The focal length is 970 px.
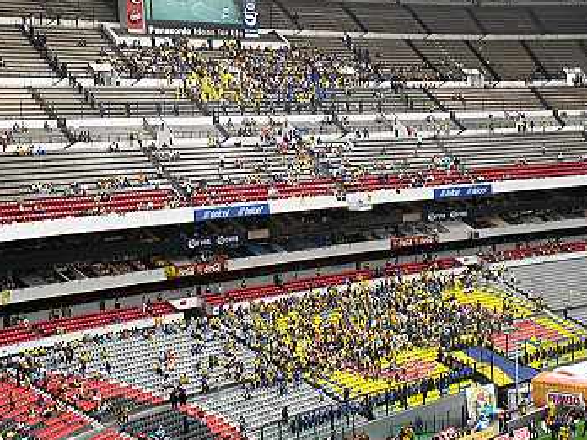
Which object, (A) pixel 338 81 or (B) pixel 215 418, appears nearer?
(B) pixel 215 418

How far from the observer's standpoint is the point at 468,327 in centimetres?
4278

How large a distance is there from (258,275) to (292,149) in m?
7.12

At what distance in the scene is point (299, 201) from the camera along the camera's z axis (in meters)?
44.2

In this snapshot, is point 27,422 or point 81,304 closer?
point 27,422

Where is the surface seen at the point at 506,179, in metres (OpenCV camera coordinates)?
(11.43, -2.17, 51.84)

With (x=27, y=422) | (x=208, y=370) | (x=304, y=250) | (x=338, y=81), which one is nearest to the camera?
(x=27, y=422)

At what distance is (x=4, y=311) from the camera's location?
1430 inches

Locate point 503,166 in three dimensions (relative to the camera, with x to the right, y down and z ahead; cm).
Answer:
(1163, -299, 5353)

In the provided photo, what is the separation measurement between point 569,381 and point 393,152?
752 inches

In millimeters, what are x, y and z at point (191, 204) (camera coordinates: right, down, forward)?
(-4306, -646, 41108)

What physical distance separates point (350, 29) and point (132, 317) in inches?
1128

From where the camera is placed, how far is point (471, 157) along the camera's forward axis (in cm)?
5332

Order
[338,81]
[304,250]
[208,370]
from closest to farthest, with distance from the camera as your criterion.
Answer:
[208,370] < [304,250] < [338,81]

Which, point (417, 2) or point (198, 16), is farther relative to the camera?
point (417, 2)

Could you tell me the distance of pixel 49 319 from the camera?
121 feet

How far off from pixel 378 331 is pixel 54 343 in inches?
530

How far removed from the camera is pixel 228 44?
52.9 meters

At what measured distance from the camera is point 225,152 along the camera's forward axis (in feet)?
151

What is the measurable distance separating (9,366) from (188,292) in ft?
35.2

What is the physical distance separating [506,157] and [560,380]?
21.5 m

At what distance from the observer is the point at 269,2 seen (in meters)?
57.9

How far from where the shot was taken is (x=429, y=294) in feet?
150
